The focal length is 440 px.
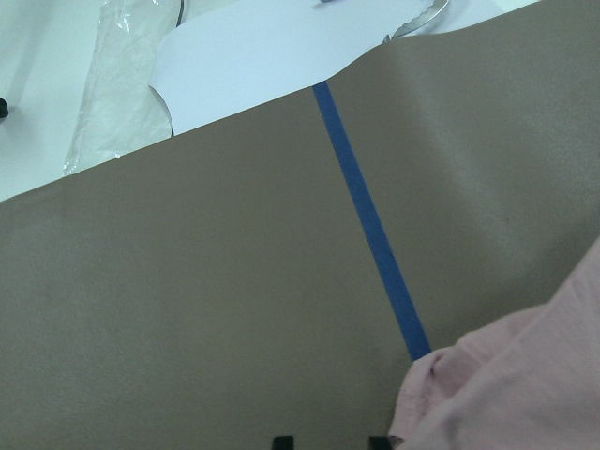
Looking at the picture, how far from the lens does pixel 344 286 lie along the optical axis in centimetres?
22.5

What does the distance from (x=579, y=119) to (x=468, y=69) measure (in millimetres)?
69

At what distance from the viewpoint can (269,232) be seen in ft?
0.823

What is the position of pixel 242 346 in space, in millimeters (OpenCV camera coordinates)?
(-30, 61, 225)

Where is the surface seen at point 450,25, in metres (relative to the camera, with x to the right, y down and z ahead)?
(0.144, -0.194, 0.417)

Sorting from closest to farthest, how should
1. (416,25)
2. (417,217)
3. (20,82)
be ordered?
(417,217), (416,25), (20,82)

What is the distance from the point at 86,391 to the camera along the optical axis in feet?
0.777

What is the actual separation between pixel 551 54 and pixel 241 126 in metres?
0.195

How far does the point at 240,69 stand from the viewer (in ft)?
1.528

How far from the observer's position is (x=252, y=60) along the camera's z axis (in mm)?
468

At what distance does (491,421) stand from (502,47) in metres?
0.216

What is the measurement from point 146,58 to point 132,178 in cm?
28.5

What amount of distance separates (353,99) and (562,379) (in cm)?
19.0

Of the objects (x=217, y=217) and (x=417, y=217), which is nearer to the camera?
(x=417, y=217)

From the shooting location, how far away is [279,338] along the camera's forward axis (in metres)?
0.222

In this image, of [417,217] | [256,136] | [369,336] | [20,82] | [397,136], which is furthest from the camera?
[20,82]

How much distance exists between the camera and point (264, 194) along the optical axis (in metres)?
0.263

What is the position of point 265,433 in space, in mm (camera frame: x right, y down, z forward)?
(-16, 96, 204)

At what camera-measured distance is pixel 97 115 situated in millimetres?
494

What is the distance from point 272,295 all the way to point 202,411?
66mm

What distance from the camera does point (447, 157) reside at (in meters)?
0.243

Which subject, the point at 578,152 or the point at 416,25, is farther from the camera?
the point at 416,25

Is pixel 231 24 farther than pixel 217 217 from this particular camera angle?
Yes
